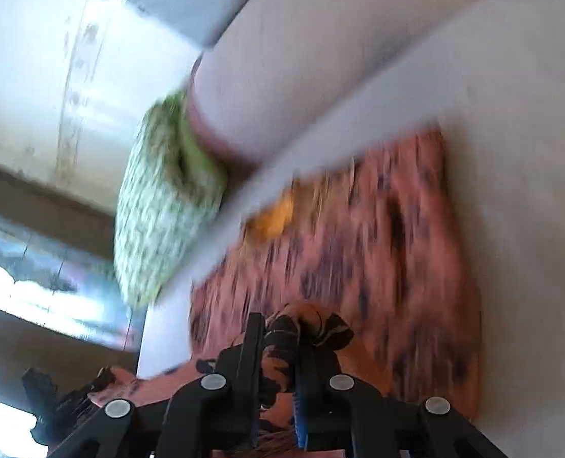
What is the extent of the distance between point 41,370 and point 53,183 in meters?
0.88

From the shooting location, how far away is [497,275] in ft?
0.60

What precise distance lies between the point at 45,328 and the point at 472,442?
1423 mm

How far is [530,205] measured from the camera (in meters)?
0.18

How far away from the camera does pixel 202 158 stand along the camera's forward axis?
69.8 centimetres

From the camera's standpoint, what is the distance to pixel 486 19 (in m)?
0.24

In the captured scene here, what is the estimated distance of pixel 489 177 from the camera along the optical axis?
0.697 ft

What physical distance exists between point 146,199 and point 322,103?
0.46 meters

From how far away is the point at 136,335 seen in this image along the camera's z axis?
124.2 cm

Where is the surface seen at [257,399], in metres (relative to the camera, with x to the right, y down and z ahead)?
(-0.006, 0.043, 0.071)

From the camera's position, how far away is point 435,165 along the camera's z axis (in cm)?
24.8

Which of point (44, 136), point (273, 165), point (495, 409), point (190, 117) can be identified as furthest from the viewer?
point (44, 136)

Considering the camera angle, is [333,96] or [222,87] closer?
[333,96]

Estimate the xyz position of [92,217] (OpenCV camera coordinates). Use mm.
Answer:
(-906, -62, 1297)

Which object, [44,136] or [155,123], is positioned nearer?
[155,123]

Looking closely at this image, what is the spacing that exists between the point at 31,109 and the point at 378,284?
4.506 ft

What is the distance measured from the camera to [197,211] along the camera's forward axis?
68.5cm
